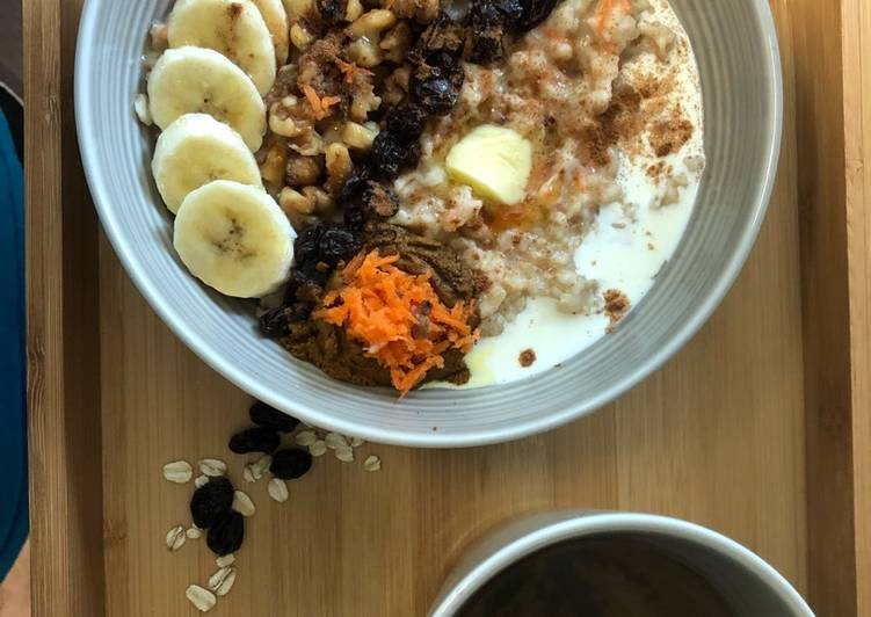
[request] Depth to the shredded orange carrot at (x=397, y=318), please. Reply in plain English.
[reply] The shredded orange carrot at (x=397, y=318) is at a depth of 30.8 cm.
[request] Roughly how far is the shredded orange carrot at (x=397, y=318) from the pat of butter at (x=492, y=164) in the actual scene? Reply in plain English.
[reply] The straight-line distance between the shredded orange carrot at (x=397, y=318) and the pat of butter at (x=492, y=164) is 4.7 cm.
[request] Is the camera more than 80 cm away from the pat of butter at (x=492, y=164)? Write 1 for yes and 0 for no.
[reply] 0
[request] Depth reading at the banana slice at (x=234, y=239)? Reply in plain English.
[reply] The banana slice at (x=234, y=239) is at a depth of 30.9 cm.
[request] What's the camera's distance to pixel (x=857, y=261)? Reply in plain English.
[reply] The distance from the camera to pixel (x=857, y=261) is 32.3 cm.
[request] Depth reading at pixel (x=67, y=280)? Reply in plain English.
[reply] The estimated depth of pixel (x=67, y=280) from the camera is 31.4 cm.
